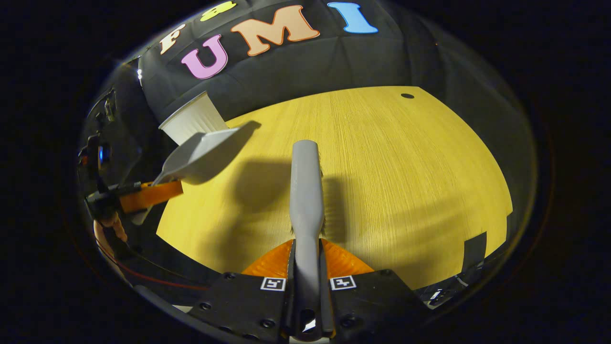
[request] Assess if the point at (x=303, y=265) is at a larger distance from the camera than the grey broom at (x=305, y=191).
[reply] No.
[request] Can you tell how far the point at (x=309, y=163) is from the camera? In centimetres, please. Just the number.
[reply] 14.3
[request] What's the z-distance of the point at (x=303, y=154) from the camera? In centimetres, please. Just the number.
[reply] 14.9
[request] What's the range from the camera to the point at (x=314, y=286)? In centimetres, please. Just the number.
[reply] 8.7
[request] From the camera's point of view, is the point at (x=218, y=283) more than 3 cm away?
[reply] Yes.
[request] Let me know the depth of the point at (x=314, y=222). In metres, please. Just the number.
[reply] 0.116
